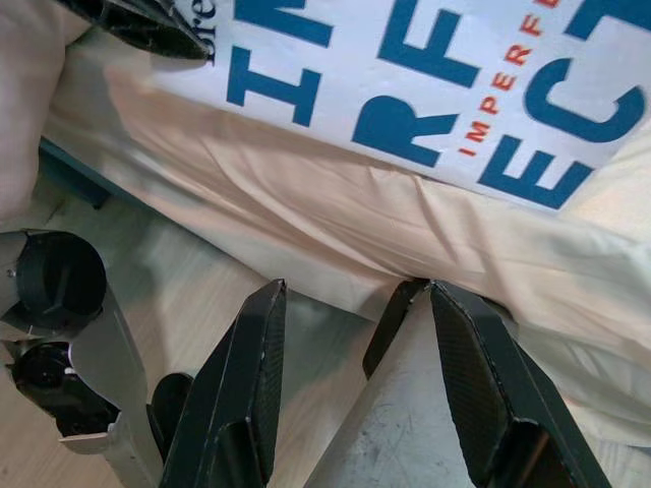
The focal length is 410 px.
The book at <427, 82> is how far from the camera? Answer: 16.2 cm.
I'm wondering how far the spot at <250, 459> is from the book at <427, 82>. Answer: 14.5 cm.
Say whether the spot at <143, 303> is located less than 100 cm from the camera that shot this. Answer: Yes.
What's the distance to the spot at <20, 277> from the camera position? Answer: 31.4 cm.
Distance of the spot at <404, 21> from camera < 9 cm? Answer: No.
